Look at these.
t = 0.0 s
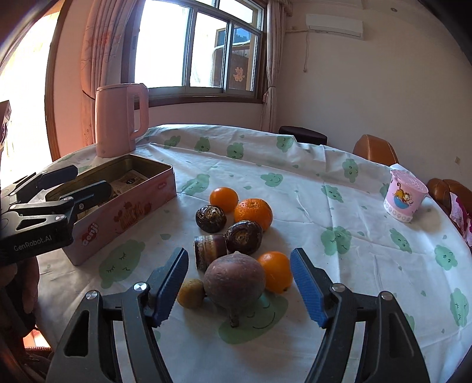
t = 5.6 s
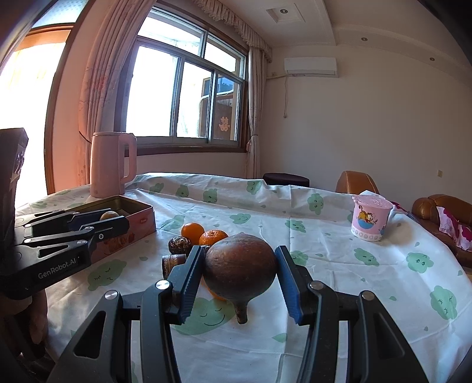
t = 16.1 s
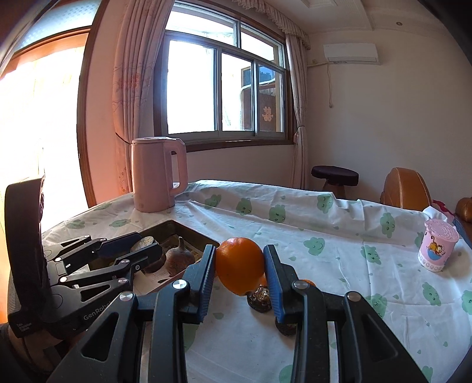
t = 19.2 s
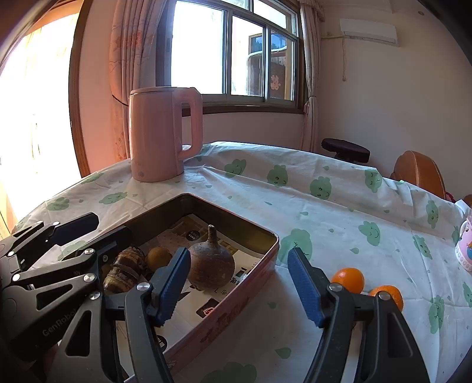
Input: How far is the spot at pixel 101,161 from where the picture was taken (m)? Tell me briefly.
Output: Around 0.8m.
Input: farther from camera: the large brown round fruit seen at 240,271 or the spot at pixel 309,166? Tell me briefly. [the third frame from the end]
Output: I think the spot at pixel 309,166.
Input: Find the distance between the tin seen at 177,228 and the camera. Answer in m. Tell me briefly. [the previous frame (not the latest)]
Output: The tin seen at 177,228 sits about 0.4m away.
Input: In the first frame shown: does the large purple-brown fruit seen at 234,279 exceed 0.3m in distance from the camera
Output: No.
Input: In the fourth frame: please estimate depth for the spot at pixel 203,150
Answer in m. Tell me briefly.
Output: The depth is 0.4m.
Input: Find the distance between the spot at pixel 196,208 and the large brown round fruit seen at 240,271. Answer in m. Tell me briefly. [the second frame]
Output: That's roughly 0.4m.
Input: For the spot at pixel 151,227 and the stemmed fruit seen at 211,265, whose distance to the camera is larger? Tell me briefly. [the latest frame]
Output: It's the spot at pixel 151,227.
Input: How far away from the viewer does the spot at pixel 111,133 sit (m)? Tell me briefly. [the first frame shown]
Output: Somewhere near 0.4m.
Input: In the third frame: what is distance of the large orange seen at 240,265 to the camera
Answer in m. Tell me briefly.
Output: 0.1m.
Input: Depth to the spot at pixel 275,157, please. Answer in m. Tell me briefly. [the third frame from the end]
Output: Maybe 2.6m.
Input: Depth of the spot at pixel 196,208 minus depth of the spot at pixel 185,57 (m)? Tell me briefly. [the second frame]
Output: Depth difference is -0.9m.
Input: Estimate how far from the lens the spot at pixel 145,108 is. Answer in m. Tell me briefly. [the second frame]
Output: Maybe 1.2m.
